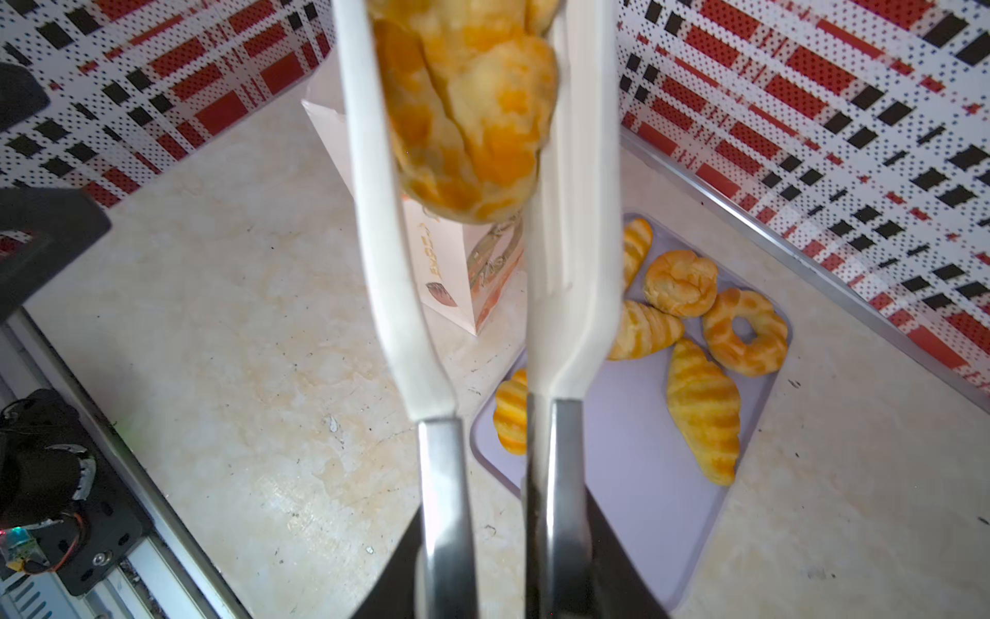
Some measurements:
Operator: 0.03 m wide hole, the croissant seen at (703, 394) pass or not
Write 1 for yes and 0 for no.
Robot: 0
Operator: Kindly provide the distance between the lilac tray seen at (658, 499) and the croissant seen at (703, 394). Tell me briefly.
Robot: It comes to 0.119 m.
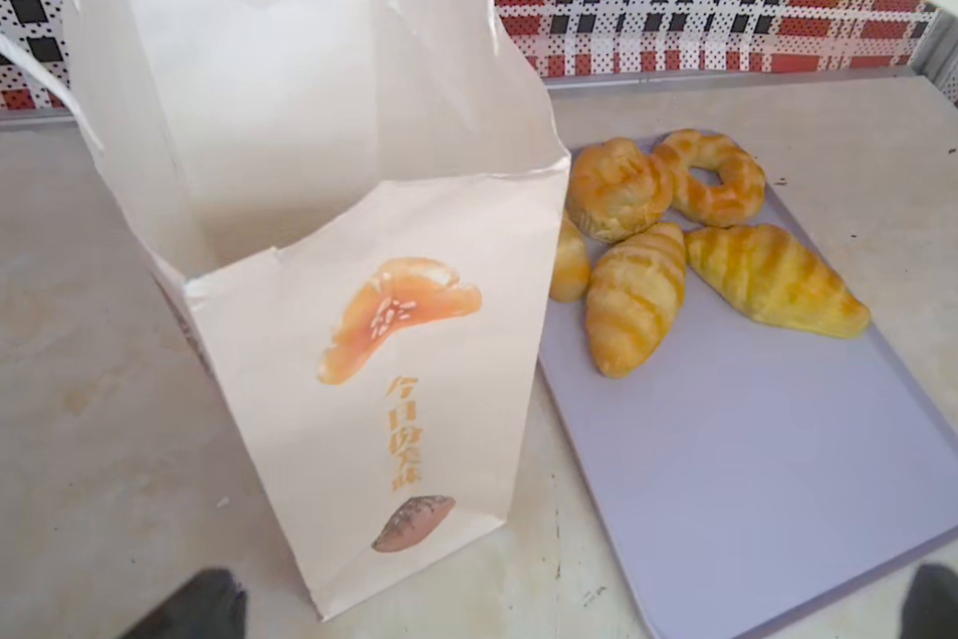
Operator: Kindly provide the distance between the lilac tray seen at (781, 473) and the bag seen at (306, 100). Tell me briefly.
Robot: It comes to 0.366 m.
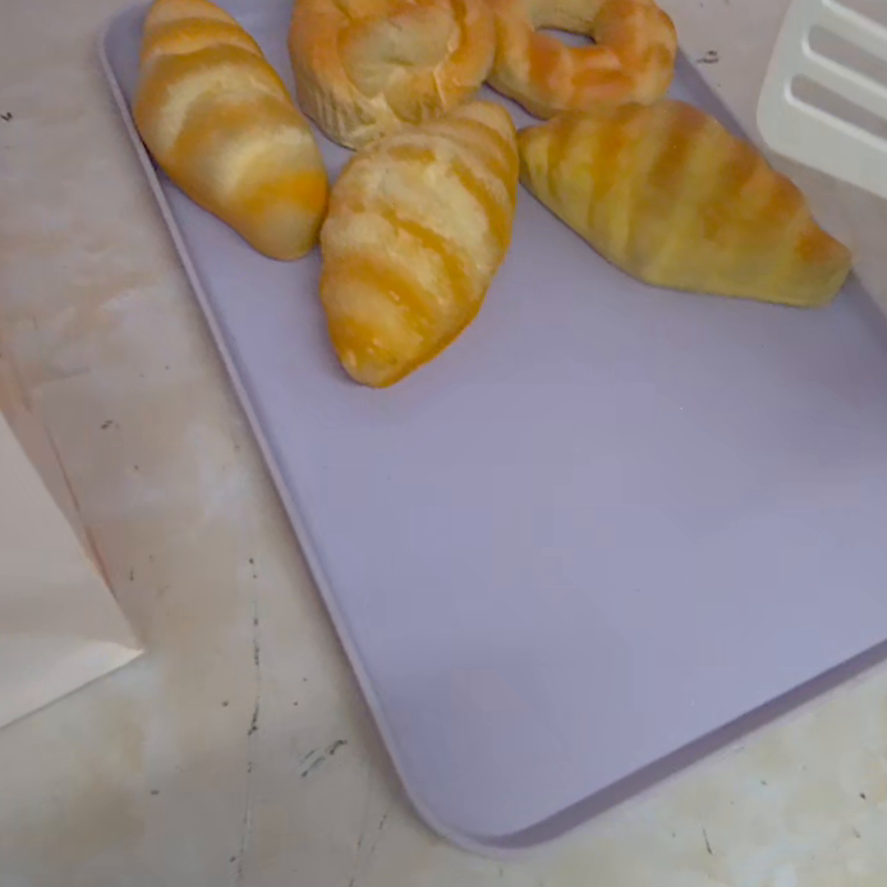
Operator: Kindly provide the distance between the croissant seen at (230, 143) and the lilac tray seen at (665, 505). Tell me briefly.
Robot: It comes to 0.205 m.
